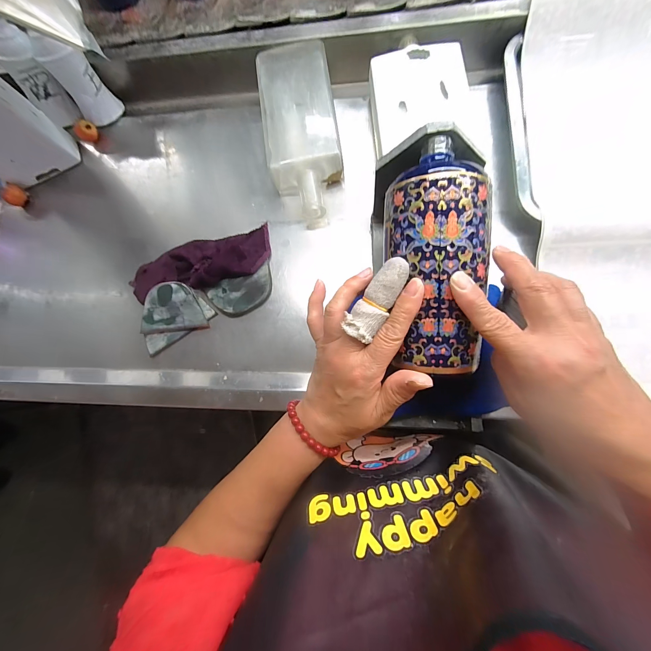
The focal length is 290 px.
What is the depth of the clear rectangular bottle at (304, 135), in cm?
37.4
